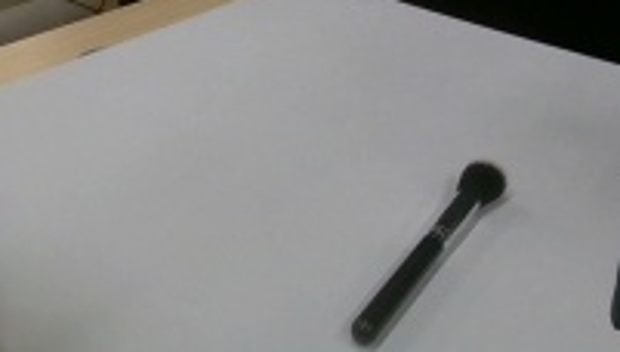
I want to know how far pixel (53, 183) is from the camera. 358 millimetres.
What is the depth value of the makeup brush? 327 millimetres.
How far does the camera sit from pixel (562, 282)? 336 millimetres.
